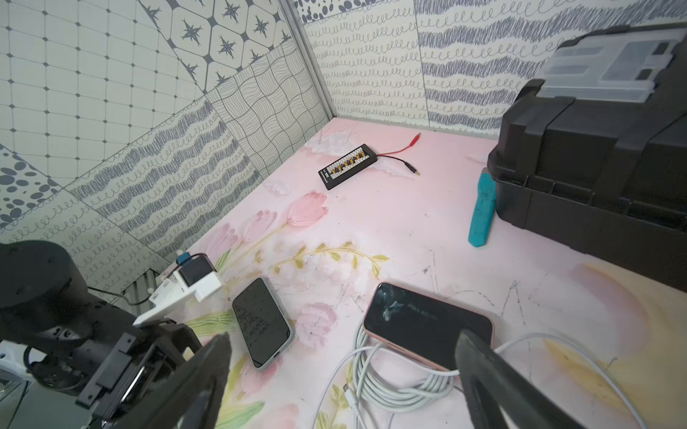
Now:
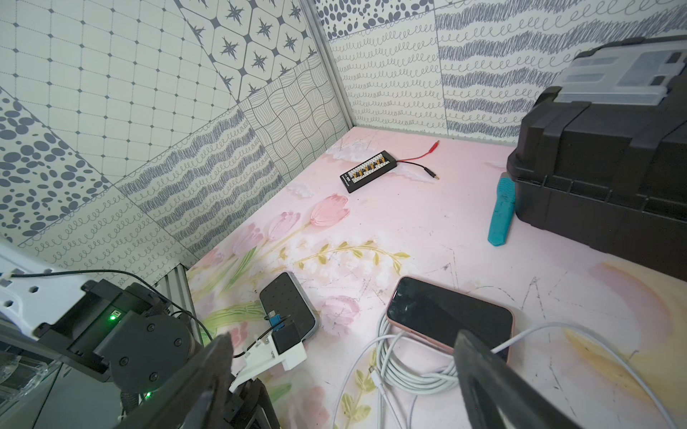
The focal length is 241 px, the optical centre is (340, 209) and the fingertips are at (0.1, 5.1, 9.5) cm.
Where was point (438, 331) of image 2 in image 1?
[416, 342]
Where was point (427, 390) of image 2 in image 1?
[404, 407]
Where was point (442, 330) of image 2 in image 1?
[421, 340]
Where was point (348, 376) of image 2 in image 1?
[325, 392]
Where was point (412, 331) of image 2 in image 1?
[389, 343]
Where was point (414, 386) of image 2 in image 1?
[391, 402]
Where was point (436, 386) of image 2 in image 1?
[414, 402]
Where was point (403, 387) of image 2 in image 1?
[379, 404]
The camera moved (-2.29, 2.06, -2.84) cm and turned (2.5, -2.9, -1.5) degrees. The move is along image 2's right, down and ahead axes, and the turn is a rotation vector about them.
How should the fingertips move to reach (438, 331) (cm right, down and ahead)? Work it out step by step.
Match in image 1: (416, 342)
Lens distortion: small
With the camera's turn undone = (416, 342) rotated by (-2.5, 2.9, 1.5) degrees = (428, 361)
Parallax in y = 361 - 331 = 30 px
Pixels from centre = 361 - 209 = 152 px
Depth = (focal length · move down - pixels from centre · move ahead) / parallax = (241 · 2.06 - 152 · (-2.84)) / 30 = (496.46 - (-431.68)) / 30 = 928.14 / 30 = 30.9 cm
Right of the camera ≈ 12.6 cm
Down from the camera ≈ 14.7 cm
From the fingertips = (right, down, depth) - fingertips = (12.6, 14.7, 30.9) - (0.1, 5.1, 9.5) = (12.5, 9.6, 21.4) cm
Would closing now pinch that exact spot? no
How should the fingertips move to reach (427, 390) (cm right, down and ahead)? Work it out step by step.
Match in image 1: (404, 407)
Lens distortion: small
With the camera's turn undone = (404, 407) rotated by (-2.5, 2.9, 1.5) degrees = (414, 430)
Parallax in y = 430 - 390 = 40 px
Pixels from centre = 430 - 209 = 221 px
Depth = (focal length · move down - pixels from centre · move ahead) / parallax = (241 · 2.06 - 221 · (-2.84)) / 40 = (496.46 - (-627.64)) / 40 = 1124.1 / 40 = 28.1 cm
Right of the camera ≈ 10.1 cm
Down from the camera ≈ 19.8 cm
From the fingertips = (right, down, depth) - fingertips = (10.1, 19.8, 28.1) - (0.1, 5.1, 9.5) = (10.0, 14.7, 18.6) cm
Would closing now pinch that exact spot? no
